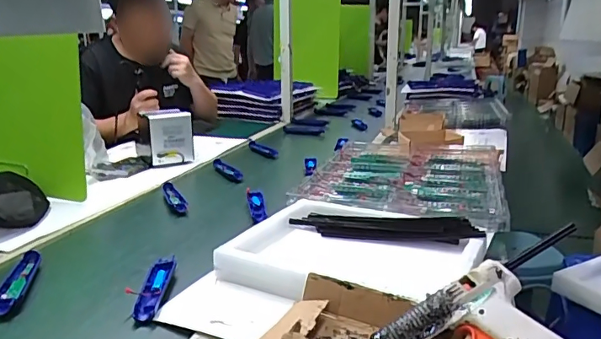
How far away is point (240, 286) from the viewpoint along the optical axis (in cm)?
70.7

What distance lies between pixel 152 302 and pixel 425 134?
96.5 cm

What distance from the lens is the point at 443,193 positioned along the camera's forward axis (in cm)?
100.4

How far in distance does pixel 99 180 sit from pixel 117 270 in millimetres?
471

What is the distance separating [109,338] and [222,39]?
7.620 ft

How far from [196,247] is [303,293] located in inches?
12.91

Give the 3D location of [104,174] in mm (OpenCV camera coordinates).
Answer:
(-478, 13, 1204)

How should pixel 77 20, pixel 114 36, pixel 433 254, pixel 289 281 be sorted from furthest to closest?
1. pixel 114 36
2. pixel 433 254
3. pixel 289 281
4. pixel 77 20

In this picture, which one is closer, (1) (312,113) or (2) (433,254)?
(2) (433,254)

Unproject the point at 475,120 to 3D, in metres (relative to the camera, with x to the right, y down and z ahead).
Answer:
(0.594, -0.167, 1.678)

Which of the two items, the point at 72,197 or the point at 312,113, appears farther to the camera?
the point at 312,113

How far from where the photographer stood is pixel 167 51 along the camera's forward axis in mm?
1502

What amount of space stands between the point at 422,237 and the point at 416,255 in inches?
1.17

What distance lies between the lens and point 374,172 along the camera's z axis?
116.8cm

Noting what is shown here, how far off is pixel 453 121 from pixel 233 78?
1577mm

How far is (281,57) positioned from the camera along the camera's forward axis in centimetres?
183.6

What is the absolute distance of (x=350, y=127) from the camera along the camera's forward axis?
1.847m

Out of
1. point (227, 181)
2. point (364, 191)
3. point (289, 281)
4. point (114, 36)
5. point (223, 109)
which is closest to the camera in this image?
point (289, 281)

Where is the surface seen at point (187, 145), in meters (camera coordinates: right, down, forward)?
(-0.305, -0.065, 1.330)

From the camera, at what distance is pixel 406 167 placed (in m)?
1.189

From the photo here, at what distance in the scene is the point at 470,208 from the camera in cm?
91.5

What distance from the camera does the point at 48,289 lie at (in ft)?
2.385

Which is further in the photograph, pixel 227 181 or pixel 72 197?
pixel 227 181
